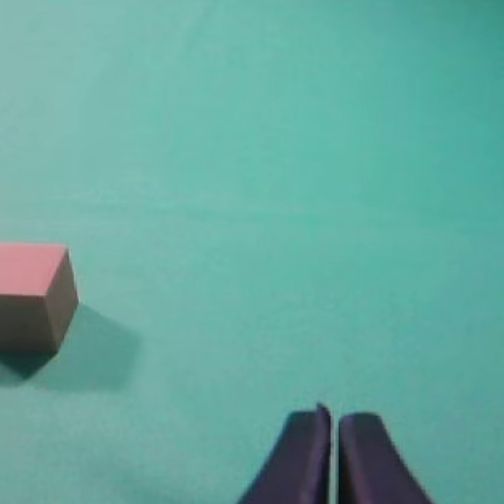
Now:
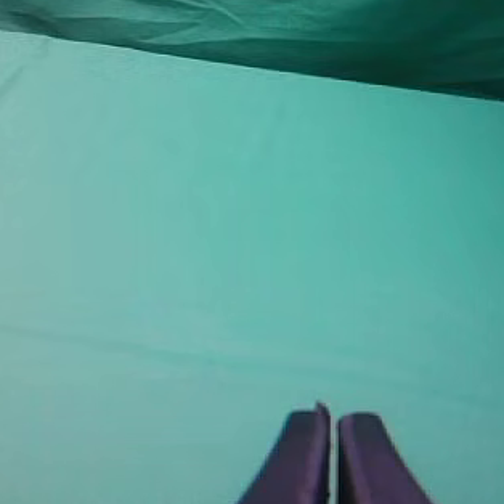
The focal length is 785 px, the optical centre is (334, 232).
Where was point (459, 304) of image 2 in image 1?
[421, 143]
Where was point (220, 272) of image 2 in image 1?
[152, 133]
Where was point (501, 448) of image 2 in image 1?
[481, 261]
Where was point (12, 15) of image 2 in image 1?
out of view
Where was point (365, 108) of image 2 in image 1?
out of view
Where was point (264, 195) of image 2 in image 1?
[197, 67]
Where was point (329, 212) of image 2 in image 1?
[271, 77]
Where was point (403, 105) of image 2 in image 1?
out of view
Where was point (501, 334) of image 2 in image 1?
[469, 165]
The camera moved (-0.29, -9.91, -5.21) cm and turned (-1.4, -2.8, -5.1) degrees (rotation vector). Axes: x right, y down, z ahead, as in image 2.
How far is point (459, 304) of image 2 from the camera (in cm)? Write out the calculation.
In image 1: (421, 143)
Lens distortion: small
Without the rotation = (421, 143) rotated by (1.4, 2.8, 5.1) degrees = (469, 133)
Disparity in y = 133 − 304 = -171 px
Pixels from centre = 133 − 232 = -99 px
Depth = (focal length × move down − pixels from centre × move ahead) / disparity = (785 × (-9.91) − (-99) × (-5.21)) / (-171) = (-7779.35 − 515.79) / (-171) = -8295.14 / (-171) = 48.5 cm
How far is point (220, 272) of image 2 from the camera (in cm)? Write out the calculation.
In image 1: (152, 133)
Lens distortion: small
Without the rotation = (152, 133) rotated by (1.4, 2.8, 5.1) degrees = (202, 101)
Disparity in y = 101 − 272 = -171 px
Pixels from centre = 101 − 232 = -131 px
Depth = (focal length × move down − pixels from centre × move ahead) / disparity = (785 × (-9.91) − (-131) × (-5.21)) / (-171) = (-7779.35 − 682.51) / (-171) = -8461.86 / (-171) = 49.5 cm
